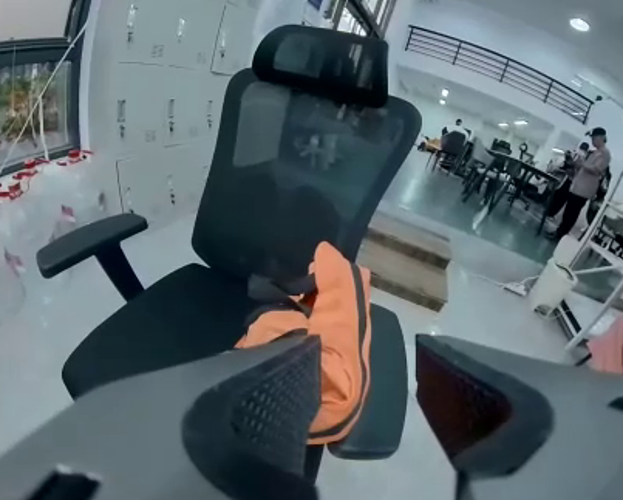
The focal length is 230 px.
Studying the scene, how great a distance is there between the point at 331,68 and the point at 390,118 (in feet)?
0.598

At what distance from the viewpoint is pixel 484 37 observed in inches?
125.30

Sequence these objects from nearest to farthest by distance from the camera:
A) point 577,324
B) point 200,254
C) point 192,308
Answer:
point 192,308, point 200,254, point 577,324

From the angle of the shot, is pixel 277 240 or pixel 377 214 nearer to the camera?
pixel 277 240

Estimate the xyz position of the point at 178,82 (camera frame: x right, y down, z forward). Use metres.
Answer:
(-0.793, -0.883, 1.084)

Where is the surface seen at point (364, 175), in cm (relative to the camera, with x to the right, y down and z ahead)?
(11.6, -17.0, 50.7)

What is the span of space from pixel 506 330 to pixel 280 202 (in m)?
1.561

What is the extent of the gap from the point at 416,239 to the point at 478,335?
2.522ft

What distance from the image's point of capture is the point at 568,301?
3.643 feet

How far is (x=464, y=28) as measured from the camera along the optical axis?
331.3 cm

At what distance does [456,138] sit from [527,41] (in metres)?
4.105

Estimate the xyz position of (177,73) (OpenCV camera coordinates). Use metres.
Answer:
(-0.792, -0.914, 1.041)

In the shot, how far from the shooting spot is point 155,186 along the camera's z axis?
1.311 metres

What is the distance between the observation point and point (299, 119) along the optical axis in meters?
0.522

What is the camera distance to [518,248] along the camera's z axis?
150.5 cm

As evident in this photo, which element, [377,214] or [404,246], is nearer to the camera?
[404,246]

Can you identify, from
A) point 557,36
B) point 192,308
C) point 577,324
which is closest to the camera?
point 192,308

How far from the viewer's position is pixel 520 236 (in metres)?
1.763

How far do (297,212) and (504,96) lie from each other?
6.445m

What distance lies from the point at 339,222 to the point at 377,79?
1.097ft

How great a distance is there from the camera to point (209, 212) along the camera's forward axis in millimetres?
613

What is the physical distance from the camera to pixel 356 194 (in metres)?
0.518

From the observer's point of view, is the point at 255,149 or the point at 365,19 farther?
the point at 365,19
